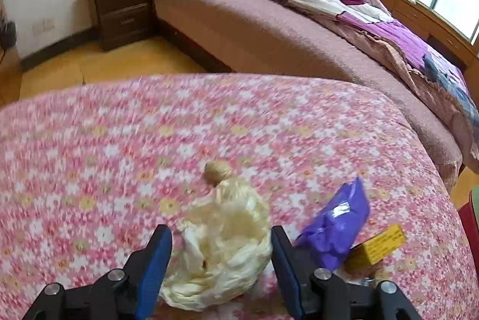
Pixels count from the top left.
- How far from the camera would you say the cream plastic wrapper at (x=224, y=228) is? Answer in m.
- 0.112 meters.
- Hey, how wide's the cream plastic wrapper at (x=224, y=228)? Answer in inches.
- 1.7 inches.
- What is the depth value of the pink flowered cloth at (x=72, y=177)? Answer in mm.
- 151 millimeters.
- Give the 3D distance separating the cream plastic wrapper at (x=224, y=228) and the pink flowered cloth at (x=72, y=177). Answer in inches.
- 5.0 inches.
